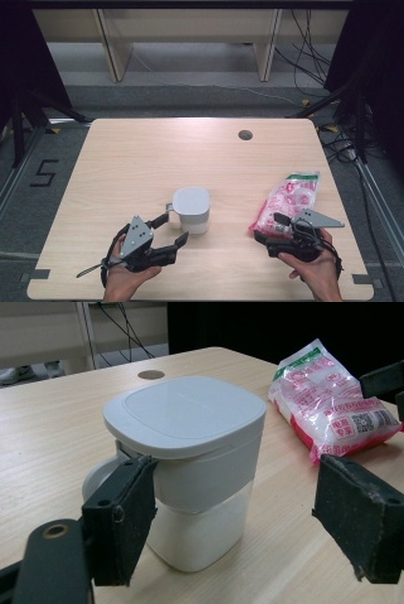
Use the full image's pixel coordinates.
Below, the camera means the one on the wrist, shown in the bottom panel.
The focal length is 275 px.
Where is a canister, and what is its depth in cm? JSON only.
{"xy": [191, 458], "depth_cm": 13.4}
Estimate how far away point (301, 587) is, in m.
0.193
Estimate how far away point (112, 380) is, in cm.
47.7
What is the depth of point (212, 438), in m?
0.132
